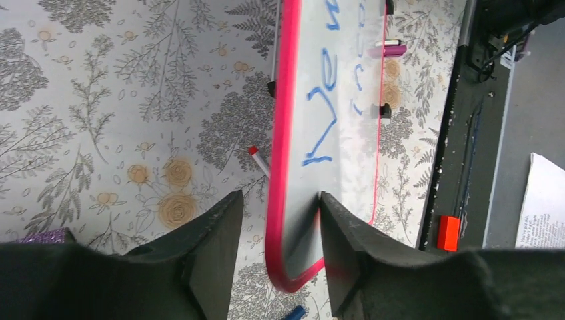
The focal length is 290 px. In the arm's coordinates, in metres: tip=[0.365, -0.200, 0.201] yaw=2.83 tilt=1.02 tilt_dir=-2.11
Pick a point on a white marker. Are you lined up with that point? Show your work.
White marker: pixel (254, 151)
Where the gripper would land if lowered vertically: (279, 199)
Error right in the picture ≈ 0.031 m (as if seen from straight overhead; perspective puts the point's pixel left of the landing spot)
Error up in the picture ≈ 0.051 m
Picture right, in the arm's axes = (cos(yaw), sin(yaw)) = (cos(2.83), sin(2.83)) = (-0.952, 0.307)
Picture up, in the arm's axes = (-sin(yaw), cos(yaw)) = (-0.307, -0.952)
Move = error right * picture right + error up * picture up = 0.031 * (-0.952, 0.307) + 0.051 * (-0.307, -0.952) = (-0.045, -0.039) m
New position = tip + move = (0.365, -0.200) + (-0.045, -0.039) = (0.320, -0.239) m
Distance to move = sqrt((-0.045)^2 + (-0.039)^2) = 0.060 m
Lined up (within 0.02 m)? 0.060 >= 0.02, so no
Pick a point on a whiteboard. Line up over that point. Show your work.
Whiteboard: pixel (330, 59)
Where the gripper would land if lowered vertically: (279, 199)
Error right in the picture ≈ 0.021 m
Error up in the picture ≈ 0.071 m
Picture right, in the arm's axes = (cos(yaw), sin(yaw)) = (cos(2.83), sin(2.83)) = (-0.952, 0.307)
Picture up, in the arm's axes = (-sin(yaw), cos(yaw)) = (-0.307, -0.952)
Move = error right * picture right + error up * picture up = 0.021 * (-0.952, 0.307) + 0.071 * (-0.307, -0.952) = (-0.042, -0.061) m
New position = tip + move = (0.365, -0.200) + (-0.042, -0.061) = (0.323, -0.261) m
Distance to move = sqrt((-0.042)^2 + (-0.061)^2) = 0.074 m
Lined up before moving (within 0.02 m)? 0.074 >= 0.02, so no
